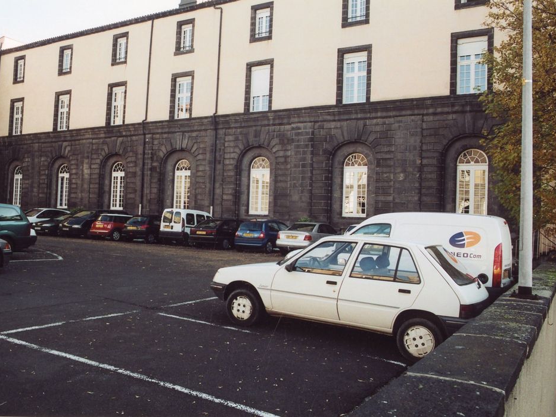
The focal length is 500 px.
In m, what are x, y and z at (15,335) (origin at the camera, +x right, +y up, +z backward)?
(-3.40, -1.64, -6.40)

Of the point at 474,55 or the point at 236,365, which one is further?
the point at 474,55

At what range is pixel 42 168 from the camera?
3733 centimetres

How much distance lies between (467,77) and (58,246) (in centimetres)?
1978

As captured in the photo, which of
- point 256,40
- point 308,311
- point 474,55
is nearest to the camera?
point 308,311

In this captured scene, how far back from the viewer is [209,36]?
30851 mm

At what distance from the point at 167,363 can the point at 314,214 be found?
21229 mm

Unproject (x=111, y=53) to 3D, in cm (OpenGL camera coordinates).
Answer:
(-1166, 1084, -3488)

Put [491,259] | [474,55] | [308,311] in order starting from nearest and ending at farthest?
[308,311]
[491,259]
[474,55]

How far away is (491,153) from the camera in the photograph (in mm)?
12653

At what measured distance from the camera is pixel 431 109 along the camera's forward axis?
23838mm

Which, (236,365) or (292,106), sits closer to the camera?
(236,365)

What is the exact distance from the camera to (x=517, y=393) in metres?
3.14

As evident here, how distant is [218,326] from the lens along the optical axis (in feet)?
24.3

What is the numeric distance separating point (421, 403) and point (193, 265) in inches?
541

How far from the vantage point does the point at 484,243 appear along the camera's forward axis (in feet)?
30.1

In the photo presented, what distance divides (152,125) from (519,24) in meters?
24.5

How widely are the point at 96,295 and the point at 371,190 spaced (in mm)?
18108

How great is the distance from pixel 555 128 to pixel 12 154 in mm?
39275

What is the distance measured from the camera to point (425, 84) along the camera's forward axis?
79.2 feet

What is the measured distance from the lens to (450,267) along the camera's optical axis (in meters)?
6.49

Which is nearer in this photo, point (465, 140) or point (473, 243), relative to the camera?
point (473, 243)

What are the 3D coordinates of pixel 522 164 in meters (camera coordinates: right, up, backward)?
(3.34, 0.60, -6.93)
